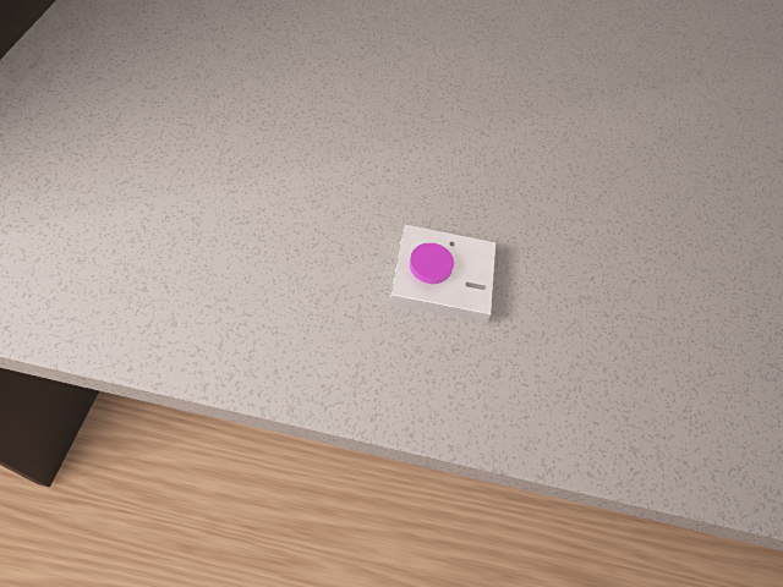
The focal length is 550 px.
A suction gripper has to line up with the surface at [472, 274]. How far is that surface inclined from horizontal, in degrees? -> 0
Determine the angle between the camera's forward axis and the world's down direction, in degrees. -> 32
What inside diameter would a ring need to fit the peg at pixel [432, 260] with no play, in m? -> 0.036
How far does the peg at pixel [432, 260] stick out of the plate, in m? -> 0.007
